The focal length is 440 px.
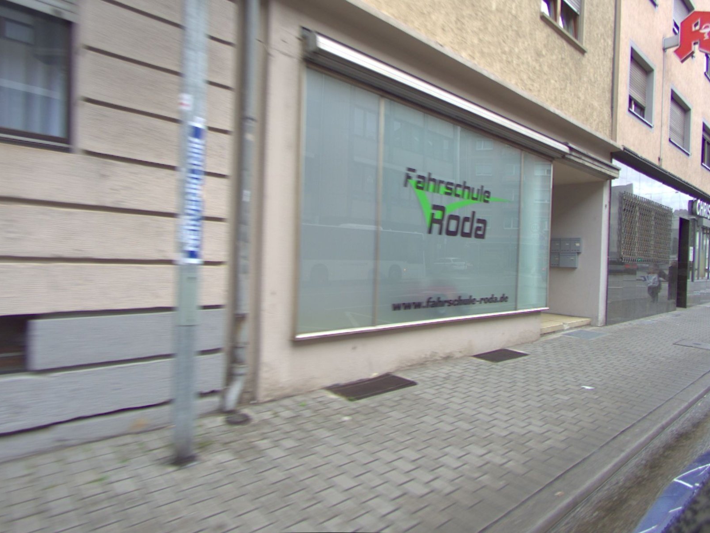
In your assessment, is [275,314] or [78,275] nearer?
[78,275]

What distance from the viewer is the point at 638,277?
11.2 m

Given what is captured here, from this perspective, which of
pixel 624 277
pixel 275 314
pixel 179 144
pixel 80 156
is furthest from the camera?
pixel 624 277

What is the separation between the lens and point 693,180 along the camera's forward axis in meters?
14.7

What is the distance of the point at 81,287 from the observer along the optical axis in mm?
2990

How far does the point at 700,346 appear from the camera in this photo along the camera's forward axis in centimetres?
784

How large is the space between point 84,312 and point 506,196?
5837 millimetres

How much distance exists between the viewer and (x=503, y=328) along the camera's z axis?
7.03 meters

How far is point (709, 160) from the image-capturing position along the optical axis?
17029mm

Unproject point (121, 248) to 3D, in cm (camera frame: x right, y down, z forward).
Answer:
(-172, -13, 317)

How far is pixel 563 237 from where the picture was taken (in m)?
10.4

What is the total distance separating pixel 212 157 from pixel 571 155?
6.67 m

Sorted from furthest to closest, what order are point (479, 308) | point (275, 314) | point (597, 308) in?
point (597, 308) → point (479, 308) → point (275, 314)

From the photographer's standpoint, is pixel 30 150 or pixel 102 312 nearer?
pixel 30 150

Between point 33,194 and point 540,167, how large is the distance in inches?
287

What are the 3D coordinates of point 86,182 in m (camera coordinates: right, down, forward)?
(-1.88, -0.57, 2.99)

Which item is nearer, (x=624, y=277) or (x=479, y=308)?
(x=479, y=308)

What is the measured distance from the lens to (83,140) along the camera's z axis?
117 inches

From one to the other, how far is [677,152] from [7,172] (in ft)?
52.2

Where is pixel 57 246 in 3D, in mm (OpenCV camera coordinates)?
(-2010, -129, 2872)

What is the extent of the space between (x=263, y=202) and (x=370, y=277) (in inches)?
91.3

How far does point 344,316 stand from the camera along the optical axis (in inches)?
211

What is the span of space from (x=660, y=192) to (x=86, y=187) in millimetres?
13849
